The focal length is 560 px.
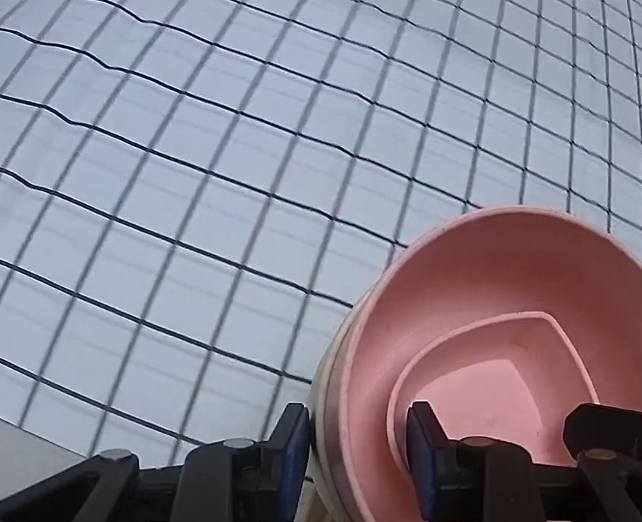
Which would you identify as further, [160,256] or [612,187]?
[612,187]

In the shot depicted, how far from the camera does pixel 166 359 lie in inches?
10.73

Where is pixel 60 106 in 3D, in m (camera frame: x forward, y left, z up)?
(0.310, 0.161, 0.096)

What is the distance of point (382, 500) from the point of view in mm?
142

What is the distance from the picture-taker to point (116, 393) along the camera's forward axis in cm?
26.0

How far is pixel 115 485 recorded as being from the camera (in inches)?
3.32

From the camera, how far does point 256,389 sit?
27.7 cm

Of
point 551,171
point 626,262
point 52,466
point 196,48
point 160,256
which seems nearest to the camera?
point 626,262

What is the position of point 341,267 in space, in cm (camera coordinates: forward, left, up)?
(31.4, -1.1, -0.4)

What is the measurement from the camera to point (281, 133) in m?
0.340

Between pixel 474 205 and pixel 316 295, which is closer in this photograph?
pixel 316 295

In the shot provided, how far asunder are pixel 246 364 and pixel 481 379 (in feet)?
0.474

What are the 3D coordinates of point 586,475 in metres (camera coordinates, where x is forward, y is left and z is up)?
(0.085, -0.046, -0.037)

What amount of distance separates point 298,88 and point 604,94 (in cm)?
27.9

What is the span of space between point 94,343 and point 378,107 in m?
0.233

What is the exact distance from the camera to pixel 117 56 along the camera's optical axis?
1.098 ft

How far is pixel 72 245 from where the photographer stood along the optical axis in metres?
0.282

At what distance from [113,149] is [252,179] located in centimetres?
8.5

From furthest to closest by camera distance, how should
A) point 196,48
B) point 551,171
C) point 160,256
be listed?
point 551,171, point 196,48, point 160,256

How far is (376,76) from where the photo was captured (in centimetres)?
37.8

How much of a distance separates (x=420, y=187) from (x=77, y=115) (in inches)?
8.61

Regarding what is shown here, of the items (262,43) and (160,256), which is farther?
(262,43)

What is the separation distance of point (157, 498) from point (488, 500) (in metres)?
0.056
